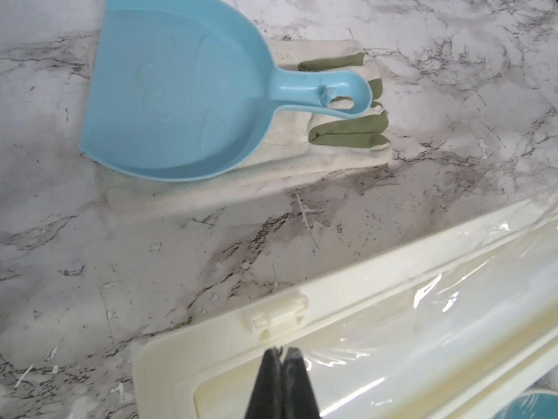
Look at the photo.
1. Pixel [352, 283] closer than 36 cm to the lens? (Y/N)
Y
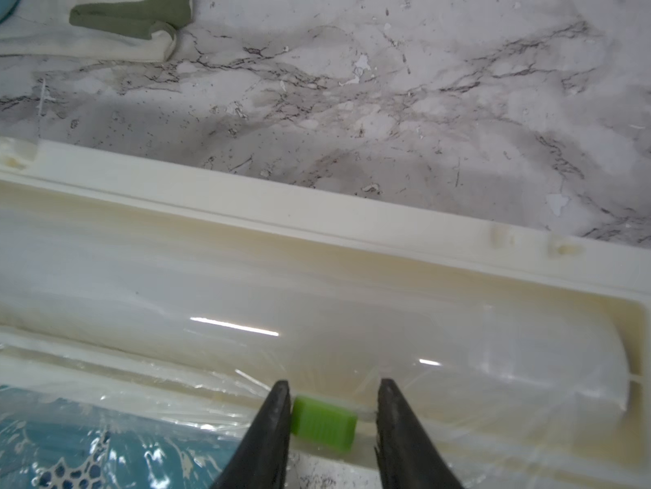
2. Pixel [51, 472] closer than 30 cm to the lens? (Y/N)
Y
